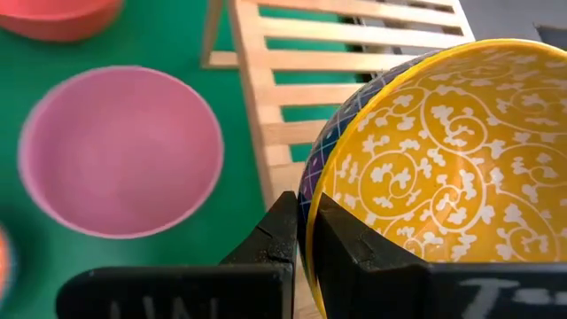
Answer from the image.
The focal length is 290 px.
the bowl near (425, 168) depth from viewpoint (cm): 14.3
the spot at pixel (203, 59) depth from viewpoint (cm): 34.8
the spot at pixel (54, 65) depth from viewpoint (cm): 29.9
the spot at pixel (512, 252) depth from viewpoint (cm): 13.9
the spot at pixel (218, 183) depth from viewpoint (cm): 32.5
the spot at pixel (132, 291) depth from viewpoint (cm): 3.4
